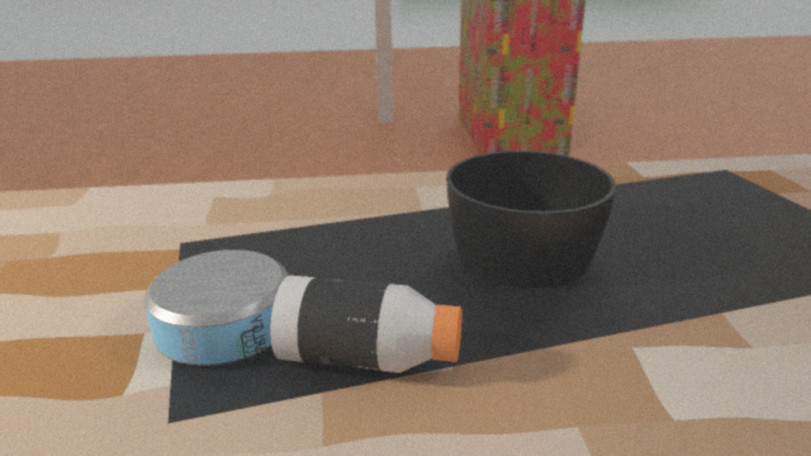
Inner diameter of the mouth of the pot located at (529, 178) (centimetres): 11.2
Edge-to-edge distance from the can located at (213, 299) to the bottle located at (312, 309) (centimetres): 0.7
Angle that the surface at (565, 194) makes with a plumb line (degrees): 10
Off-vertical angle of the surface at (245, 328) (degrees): 0
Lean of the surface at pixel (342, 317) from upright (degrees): 42
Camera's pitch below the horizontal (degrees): 26
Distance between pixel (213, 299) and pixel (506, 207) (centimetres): 25.2
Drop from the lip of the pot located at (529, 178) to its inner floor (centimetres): 6.0
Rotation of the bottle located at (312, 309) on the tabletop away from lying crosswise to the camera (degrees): 11
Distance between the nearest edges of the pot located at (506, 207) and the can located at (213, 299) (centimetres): 12.3
